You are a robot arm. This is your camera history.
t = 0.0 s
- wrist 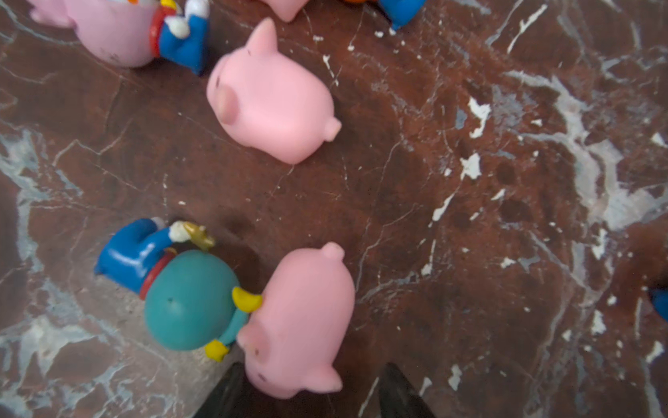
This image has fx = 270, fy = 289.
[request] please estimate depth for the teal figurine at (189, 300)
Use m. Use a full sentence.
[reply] In camera coordinates, the teal figurine at (189, 300) has a depth of 0.076 m.
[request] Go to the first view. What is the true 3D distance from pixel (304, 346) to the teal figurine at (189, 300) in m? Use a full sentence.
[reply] Pixel (304, 346) and the teal figurine at (189, 300) are 0.038 m apart.
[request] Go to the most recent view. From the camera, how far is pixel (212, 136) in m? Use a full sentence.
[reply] Seen from the camera, pixel (212, 136) lies at a depth of 0.106 m.
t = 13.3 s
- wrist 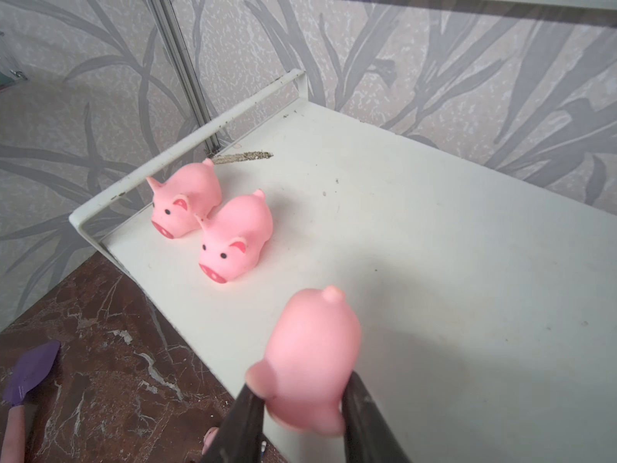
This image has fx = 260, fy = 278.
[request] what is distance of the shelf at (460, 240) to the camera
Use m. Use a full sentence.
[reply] The shelf at (460, 240) is at a depth of 0.150 m.
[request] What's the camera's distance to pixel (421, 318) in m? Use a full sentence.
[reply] Pixel (421, 318) appears at a camera distance of 0.125 m.
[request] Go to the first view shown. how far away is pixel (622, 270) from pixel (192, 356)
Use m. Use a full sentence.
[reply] The segment joining pixel (192, 356) and pixel (622, 270) has a length of 0.183 m.
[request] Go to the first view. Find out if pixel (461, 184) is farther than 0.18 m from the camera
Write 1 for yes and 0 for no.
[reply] 0
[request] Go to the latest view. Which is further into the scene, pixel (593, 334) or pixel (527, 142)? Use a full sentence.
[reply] Looking at pixel (593, 334) and pixel (527, 142), the one further back is pixel (527, 142).
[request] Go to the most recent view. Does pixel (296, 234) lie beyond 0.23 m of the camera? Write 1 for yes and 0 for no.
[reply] 0
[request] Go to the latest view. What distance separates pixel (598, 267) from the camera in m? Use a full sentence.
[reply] The range from the camera to pixel (598, 267) is 0.137 m.
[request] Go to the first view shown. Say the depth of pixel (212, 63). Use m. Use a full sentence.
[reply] Relative to the camera, pixel (212, 63) sits at a depth of 0.110 m.
